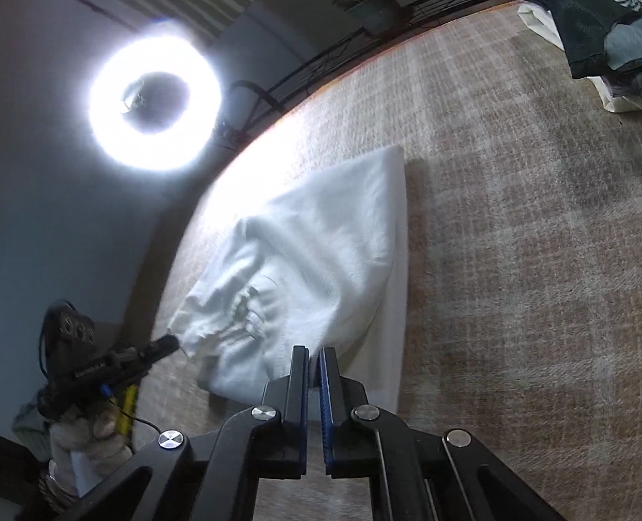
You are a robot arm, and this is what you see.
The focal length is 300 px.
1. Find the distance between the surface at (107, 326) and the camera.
197.9 cm
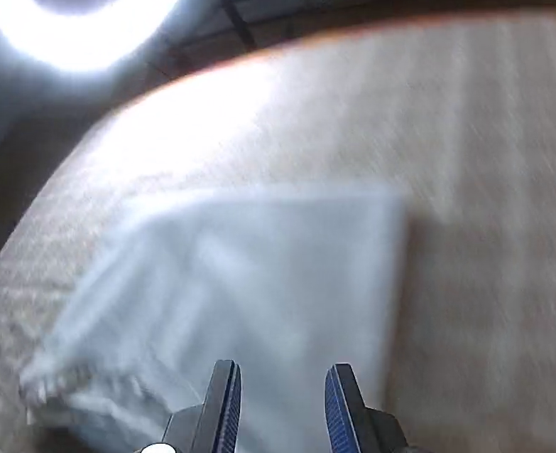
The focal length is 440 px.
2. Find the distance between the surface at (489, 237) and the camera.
20.0 cm
